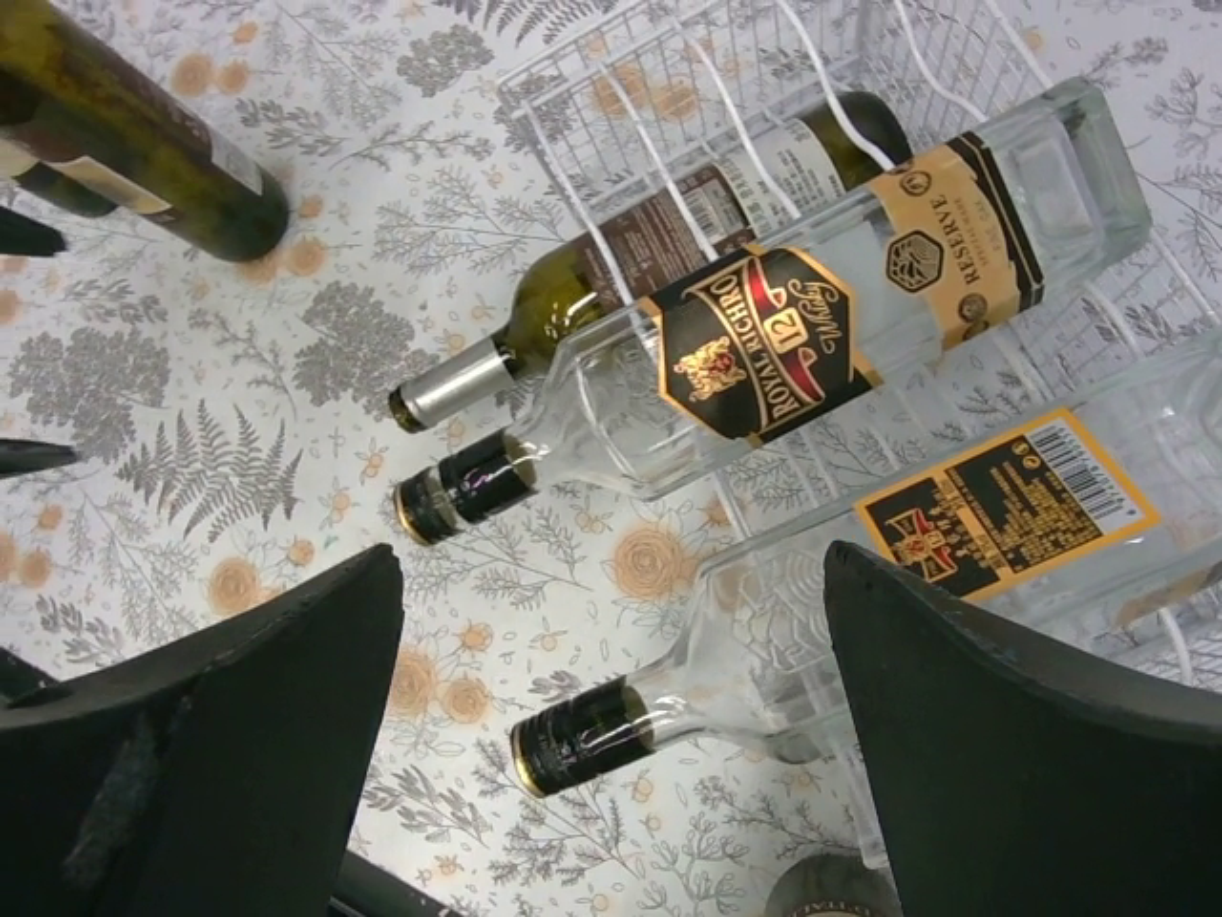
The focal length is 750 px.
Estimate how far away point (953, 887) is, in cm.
9.3
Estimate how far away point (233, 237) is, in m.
0.516
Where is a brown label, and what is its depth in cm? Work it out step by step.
Location: (961, 253)
Opposite edges: (913, 159), (991, 326)
Span in pixels = sqrt((991 - 913)^2 + (326 - 159)^2) = 184 px
Physical span: about 6.0 cm
Distance from the camera = focal length * physical span / span in pixels = 750 * 6.0 / 184 = 24.5 cm
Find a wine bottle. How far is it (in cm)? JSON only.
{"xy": [79, 106], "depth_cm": 39.2}
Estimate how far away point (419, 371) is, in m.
0.505
